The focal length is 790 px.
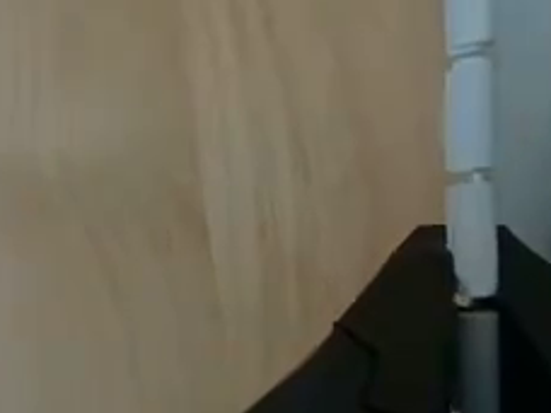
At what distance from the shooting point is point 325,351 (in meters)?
0.072

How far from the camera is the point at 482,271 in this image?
9.2cm

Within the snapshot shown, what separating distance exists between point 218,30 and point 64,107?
0.029 metres

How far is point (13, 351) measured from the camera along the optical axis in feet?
0.445

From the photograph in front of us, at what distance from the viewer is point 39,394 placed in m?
0.134

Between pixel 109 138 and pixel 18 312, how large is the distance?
3.2 centimetres

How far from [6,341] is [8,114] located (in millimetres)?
37

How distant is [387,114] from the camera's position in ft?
0.390

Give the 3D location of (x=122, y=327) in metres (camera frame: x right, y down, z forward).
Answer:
(-0.023, 0.019, 0.131)

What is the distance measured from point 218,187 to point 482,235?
0.047m

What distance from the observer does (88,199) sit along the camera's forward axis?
5.20 inches

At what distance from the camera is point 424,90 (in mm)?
117

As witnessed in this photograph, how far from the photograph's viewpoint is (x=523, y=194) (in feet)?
0.374

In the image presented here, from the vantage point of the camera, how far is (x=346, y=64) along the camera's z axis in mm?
120

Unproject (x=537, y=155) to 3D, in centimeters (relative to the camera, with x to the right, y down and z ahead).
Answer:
(4.0, -0.8, 11.5)

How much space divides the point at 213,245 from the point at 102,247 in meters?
0.018

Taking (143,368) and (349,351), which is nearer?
(349,351)

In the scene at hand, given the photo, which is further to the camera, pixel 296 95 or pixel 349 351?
pixel 296 95

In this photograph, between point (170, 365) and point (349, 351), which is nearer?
point (349, 351)

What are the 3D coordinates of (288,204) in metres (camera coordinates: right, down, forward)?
(0.002, -0.001, 0.123)
